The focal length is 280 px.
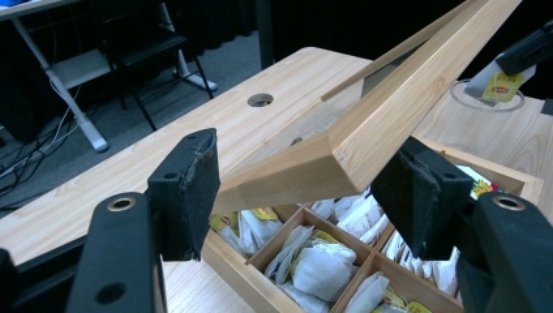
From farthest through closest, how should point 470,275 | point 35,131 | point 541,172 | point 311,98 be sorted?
point 35,131 → point 311,98 → point 541,172 → point 470,275

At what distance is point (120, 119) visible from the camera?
6.056 feet

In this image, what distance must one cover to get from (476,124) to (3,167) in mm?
2122

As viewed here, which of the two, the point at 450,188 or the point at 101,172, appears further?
the point at 101,172

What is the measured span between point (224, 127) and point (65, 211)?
10.04 inches

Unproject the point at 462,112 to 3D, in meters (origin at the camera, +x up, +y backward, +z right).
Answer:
(0.070, -0.445, 0.294)

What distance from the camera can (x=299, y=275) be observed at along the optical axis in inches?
8.72

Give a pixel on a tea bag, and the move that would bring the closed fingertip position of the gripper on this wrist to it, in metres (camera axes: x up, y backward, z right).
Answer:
(500,84), offset (0.078, -0.181, 0.223)

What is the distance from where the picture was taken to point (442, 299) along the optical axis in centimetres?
18.7

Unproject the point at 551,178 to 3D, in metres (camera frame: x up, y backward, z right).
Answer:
(-0.025, -0.335, 0.327)

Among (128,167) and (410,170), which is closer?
(410,170)

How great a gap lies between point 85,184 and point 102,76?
186.6cm

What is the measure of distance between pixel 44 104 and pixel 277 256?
215.0 cm

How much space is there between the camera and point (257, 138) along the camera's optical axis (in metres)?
0.451

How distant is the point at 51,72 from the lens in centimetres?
151.9

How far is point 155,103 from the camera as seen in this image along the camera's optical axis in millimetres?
1929

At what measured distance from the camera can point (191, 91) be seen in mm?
2003

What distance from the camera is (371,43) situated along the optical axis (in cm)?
90.1
